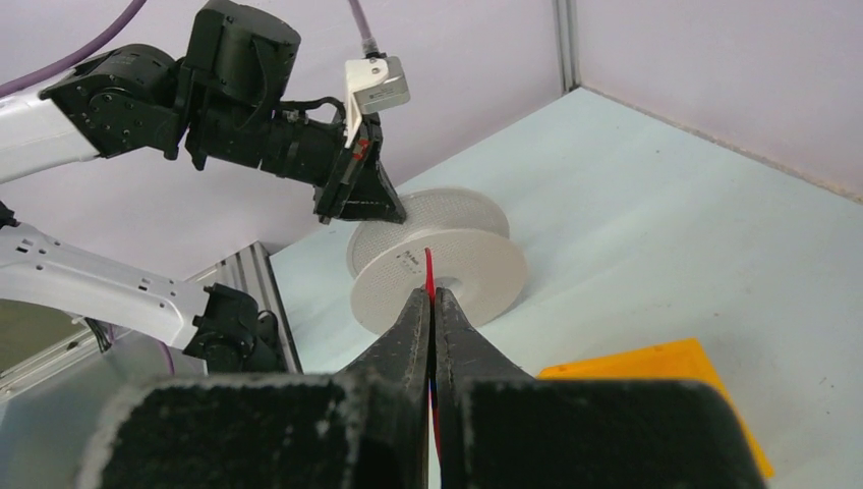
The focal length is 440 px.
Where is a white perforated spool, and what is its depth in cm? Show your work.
Pixel: (480, 265)
Opposite edges: (354, 286), (526, 273)
Size in pixels = √((526 − 354)² + (286 − 273)²) = 172 px
Physical size ≈ 20.1 cm
Depth = focal length × physical size / size in pixels = 440 × 20.1 / 172 = 51.4 cm
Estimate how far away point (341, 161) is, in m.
0.369
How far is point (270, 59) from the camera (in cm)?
31.5
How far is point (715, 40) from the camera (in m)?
0.608
